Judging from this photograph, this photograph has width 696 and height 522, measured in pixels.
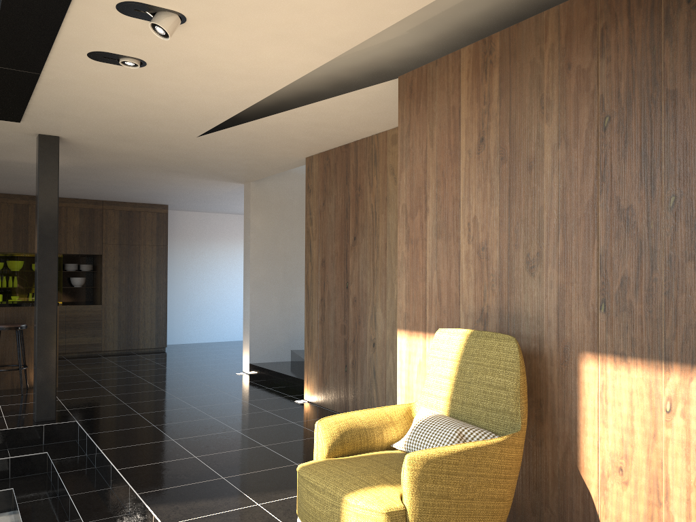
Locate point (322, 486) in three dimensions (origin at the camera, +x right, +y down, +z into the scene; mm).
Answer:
(-108, 916, 2543)

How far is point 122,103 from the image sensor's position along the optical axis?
4642mm

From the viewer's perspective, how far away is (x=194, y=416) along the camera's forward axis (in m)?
5.86

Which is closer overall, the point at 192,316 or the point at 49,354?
the point at 49,354

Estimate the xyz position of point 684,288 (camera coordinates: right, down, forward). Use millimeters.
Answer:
(1341, 77, 2404)

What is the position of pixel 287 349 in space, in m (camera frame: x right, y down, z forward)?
(-0.86, 1.15, 8.66)

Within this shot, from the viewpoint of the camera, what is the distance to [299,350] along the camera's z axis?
28.3 ft

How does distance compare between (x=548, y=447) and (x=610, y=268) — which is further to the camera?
(x=548, y=447)

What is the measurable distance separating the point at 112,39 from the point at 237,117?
9.35 feet

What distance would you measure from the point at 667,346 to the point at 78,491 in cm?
395

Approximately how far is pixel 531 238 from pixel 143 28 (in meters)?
2.33

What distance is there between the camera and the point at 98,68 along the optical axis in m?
3.86

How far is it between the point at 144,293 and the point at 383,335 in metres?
6.80

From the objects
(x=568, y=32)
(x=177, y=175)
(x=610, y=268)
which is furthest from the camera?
(x=177, y=175)

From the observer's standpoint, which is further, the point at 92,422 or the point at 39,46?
the point at 92,422

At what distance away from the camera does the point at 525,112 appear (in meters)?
3.09

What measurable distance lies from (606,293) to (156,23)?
252 cm

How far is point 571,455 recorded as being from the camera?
2.83 m

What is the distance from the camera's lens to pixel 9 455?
519 centimetres

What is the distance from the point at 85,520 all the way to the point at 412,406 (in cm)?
224

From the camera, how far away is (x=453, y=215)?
3529 mm

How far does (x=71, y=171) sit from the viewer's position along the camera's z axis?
7676 mm

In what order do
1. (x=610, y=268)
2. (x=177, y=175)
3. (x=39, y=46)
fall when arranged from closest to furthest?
(x=610, y=268) → (x=39, y=46) → (x=177, y=175)
